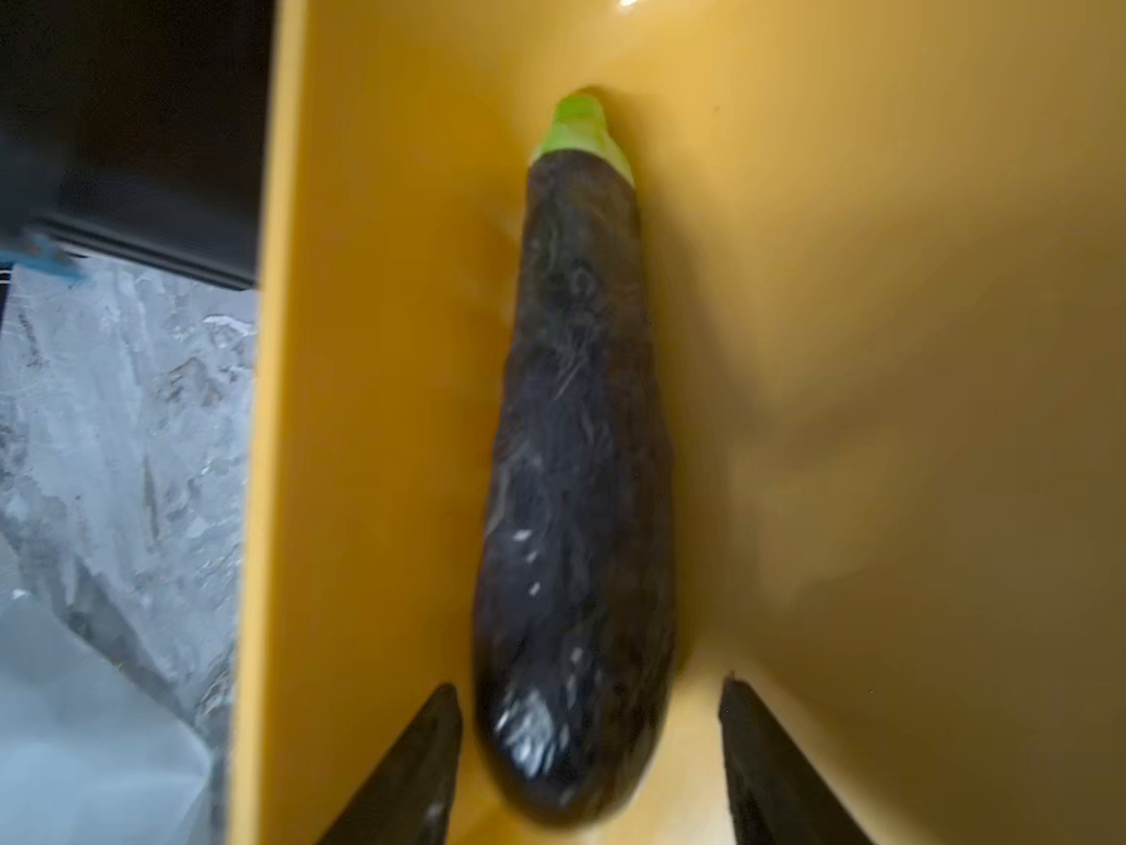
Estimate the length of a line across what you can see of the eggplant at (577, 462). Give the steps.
Actual size ≈ 13.8 cm
Endpoints: (569, 826), (586, 94)
Size in the image = √((586 − 569)² + (826 − 94)²) = 732 px
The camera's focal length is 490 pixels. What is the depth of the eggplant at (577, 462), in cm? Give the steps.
Depth = focal length × actual size ÷ size in the image = 490 × 13.8 ÷ 732 = 9.2 cm
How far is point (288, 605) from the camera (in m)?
0.077
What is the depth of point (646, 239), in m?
0.127
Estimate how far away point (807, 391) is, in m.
0.108
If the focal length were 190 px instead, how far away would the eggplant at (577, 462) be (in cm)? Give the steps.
Depth = focal length × actual size ÷ size in the image = 190 × 13.8 ÷ 732 = 3.6 cm
